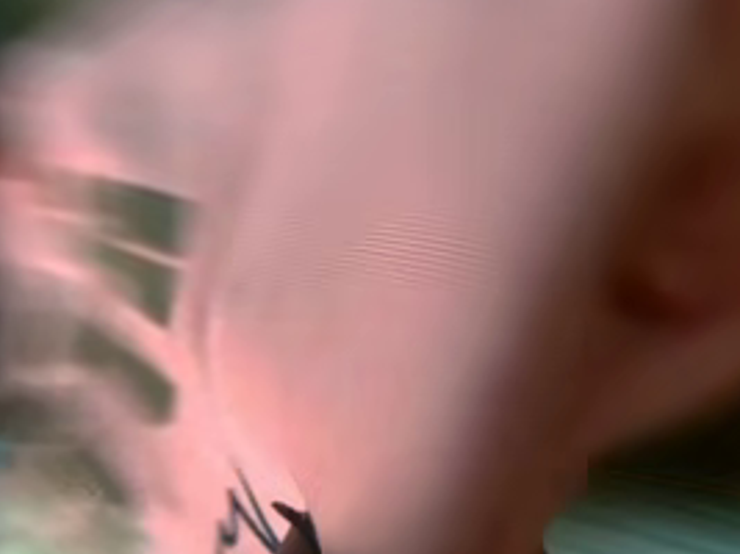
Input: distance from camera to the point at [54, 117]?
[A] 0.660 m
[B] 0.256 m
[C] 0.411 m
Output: [B] 0.256 m
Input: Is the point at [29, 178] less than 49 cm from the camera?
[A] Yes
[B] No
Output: [A] Yes
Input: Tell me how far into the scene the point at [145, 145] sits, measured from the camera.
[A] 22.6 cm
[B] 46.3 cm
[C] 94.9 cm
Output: [A] 22.6 cm
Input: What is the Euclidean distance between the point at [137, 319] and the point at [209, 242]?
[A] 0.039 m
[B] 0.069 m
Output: [A] 0.039 m
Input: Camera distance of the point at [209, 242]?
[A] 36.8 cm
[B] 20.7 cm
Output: [B] 20.7 cm
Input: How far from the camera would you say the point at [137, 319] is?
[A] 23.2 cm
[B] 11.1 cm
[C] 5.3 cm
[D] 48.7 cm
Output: [A] 23.2 cm
